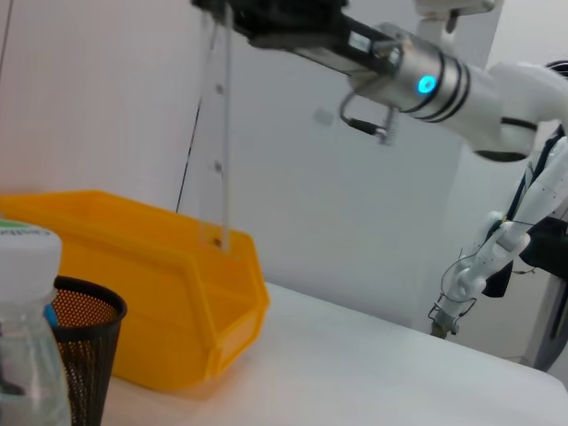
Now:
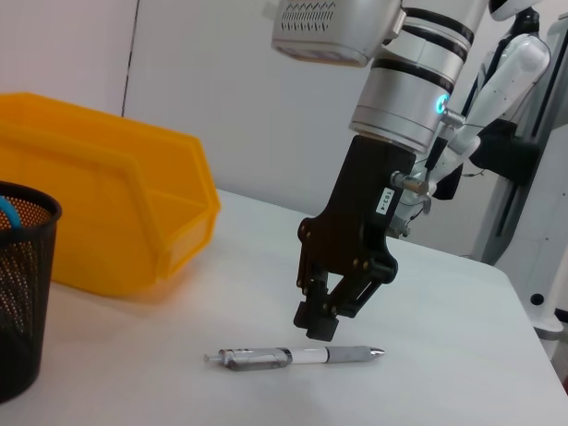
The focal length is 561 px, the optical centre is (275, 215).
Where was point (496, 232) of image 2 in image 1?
[550, 333]
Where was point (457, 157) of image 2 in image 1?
[507, 254]
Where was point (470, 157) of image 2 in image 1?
[520, 254]
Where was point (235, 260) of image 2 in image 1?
[282, 356]
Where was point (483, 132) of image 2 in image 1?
[533, 230]
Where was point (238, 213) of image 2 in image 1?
[285, 308]
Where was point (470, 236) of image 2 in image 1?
[523, 335]
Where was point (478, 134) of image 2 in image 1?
[528, 231]
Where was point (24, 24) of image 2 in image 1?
[99, 130]
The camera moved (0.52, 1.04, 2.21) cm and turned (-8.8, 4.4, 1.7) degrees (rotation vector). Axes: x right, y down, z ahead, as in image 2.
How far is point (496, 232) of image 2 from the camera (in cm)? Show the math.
Same point in image 1: (550, 333)
Lens distortion: small
Without the rotation = (550, 333) rotated by (8.8, -4.4, -1.7) degrees = (496, 236)
Disparity in y = 236 − 232 = 4 px, too small to triangulate
Depth by eye ≈ 195.6 cm
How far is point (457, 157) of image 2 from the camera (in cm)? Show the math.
Same point in image 1: (507, 254)
Lens distortion: small
Without the rotation = (507, 254) rotated by (8.8, -4.4, -1.7) degrees = (458, 162)
Disparity in y = 162 − 157 = 5 px, too small to triangulate
Depth by eye ≈ 182.7 cm
